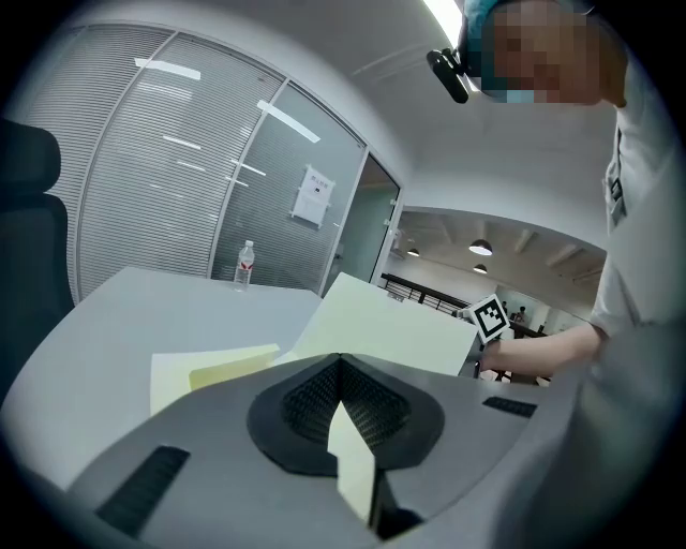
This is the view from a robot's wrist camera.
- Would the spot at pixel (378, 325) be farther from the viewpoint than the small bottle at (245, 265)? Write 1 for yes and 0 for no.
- 0
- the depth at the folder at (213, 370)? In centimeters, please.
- roughly 20.6 centimeters
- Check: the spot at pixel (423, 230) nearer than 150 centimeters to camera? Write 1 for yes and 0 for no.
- 0
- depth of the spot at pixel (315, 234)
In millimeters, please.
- roughly 1471 millimeters
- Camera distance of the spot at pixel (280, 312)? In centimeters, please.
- roughly 60.5 centimeters
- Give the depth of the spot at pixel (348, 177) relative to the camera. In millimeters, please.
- roughly 1501 millimeters
